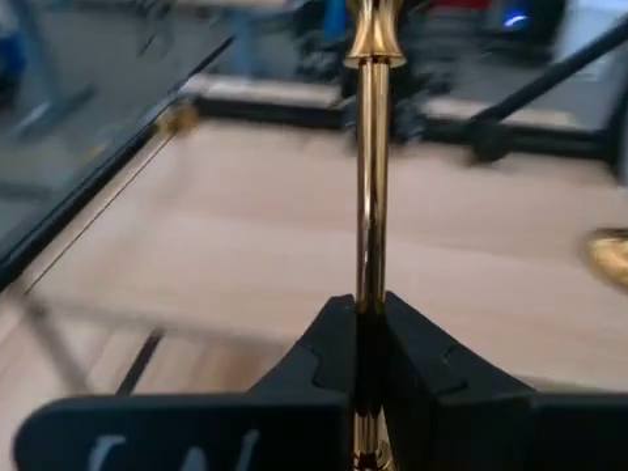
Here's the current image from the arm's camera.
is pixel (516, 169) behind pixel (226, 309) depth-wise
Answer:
Yes
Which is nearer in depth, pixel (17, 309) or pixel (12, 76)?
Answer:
Pixel (17, 309)
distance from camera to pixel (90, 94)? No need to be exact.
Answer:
2.8 m
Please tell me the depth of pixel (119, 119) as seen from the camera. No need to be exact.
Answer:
2.6 m
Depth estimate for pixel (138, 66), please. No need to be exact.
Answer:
3.2 m
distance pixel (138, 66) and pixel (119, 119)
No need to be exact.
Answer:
0.9 m
